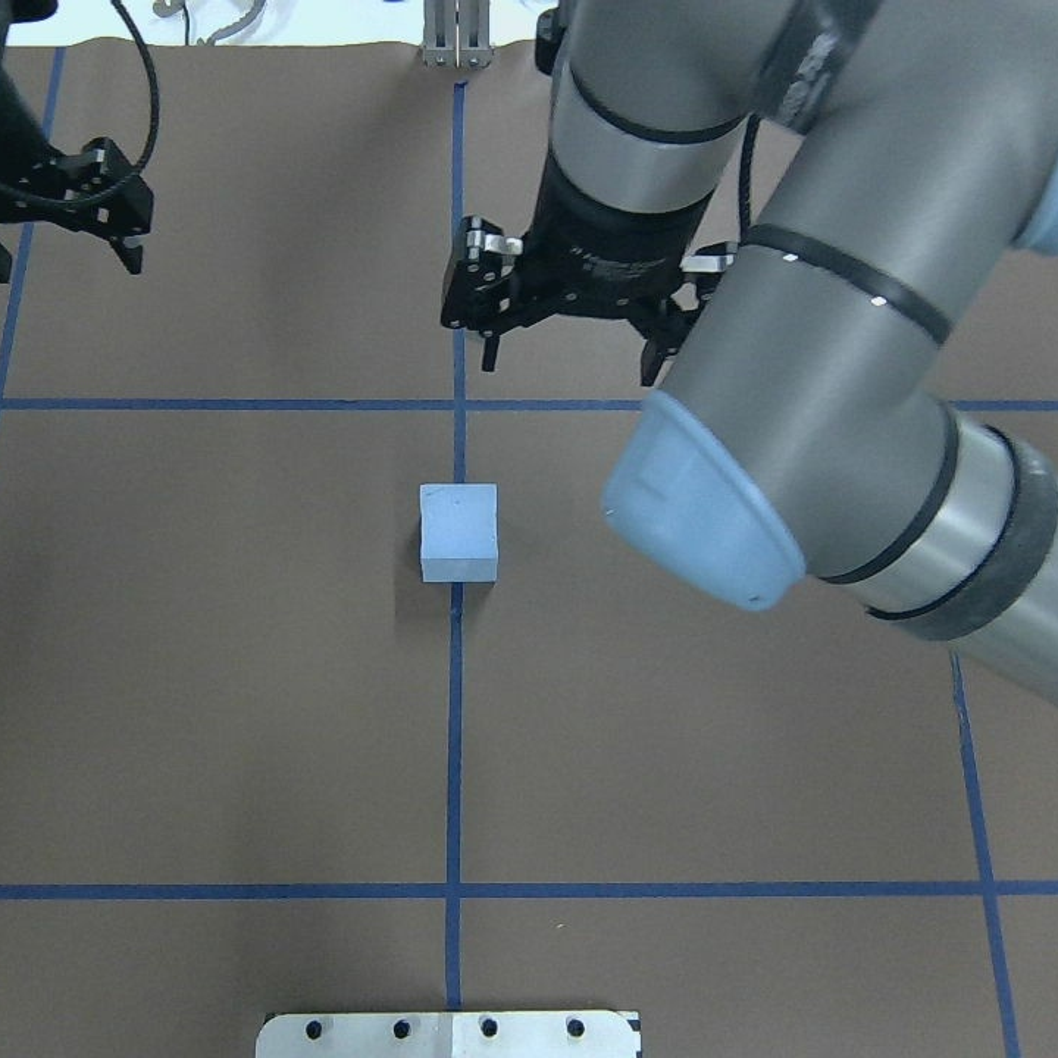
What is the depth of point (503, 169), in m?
0.988
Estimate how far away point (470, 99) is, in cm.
101.7
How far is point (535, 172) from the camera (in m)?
0.986
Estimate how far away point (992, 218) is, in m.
0.314
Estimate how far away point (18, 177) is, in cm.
57.2
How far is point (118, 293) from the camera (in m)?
0.937
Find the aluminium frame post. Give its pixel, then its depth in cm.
(456, 33), 99.2 cm
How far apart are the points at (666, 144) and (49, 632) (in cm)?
64.5
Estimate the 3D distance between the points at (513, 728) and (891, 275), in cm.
54.9
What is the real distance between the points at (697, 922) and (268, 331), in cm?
60.8
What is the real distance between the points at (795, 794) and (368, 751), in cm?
33.0
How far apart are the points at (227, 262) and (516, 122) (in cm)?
31.8
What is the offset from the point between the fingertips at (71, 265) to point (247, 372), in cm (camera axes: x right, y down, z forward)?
7.0, 4.0, 21.4
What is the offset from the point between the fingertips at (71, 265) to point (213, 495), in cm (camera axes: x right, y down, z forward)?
5.1, 15.0, 17.3
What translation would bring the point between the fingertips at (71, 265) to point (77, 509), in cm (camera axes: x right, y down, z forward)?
-6.2, 16.1, 16.6
